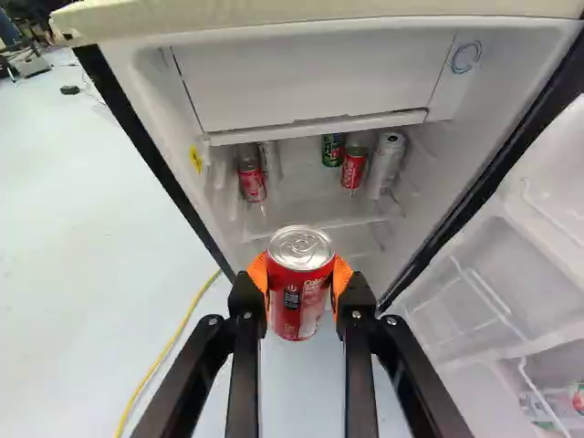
The red can at 301,255 is approximately 39 mm in width.
Judging from the image, the red can at 301,255 is about 85 mm long.
Comparing how far the fridge and the red can at 301,255 are from the camera, the farther is the fridge.
The distance between the lens and the dark can at 252,184 is 523 mm.
